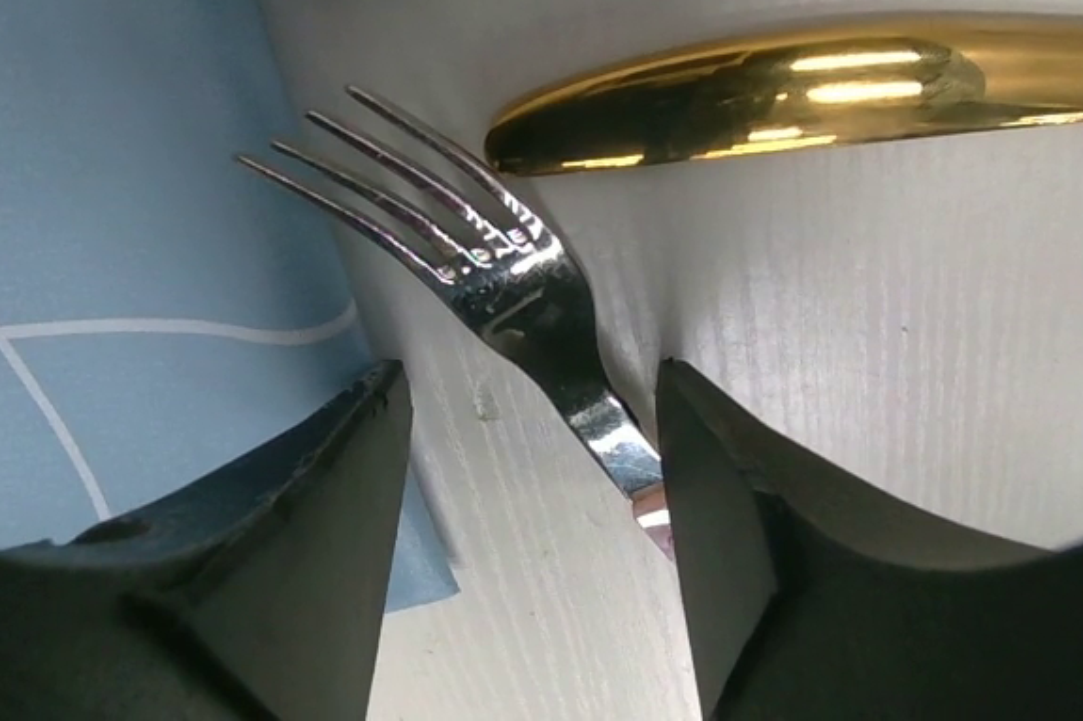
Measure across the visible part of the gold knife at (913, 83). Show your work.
True size ≈ 1.5 cm
Edges: (906, 18), (920, 136)
Size in pixels = sqrt((920 - 906)^2 + (136 - 18)^2) = 119 px
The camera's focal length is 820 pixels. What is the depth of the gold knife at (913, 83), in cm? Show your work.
Depth = focal length * true size / size in pixels = 820 * 1.5 / 119 = 10.3 cm
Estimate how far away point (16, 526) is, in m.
0.168
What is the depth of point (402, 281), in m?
0.128
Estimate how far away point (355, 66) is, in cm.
10.8
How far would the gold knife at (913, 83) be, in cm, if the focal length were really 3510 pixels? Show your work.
Depth = focal length * true size / size in pixels = 3510 * 1.5 / 119 = 44.2 cm
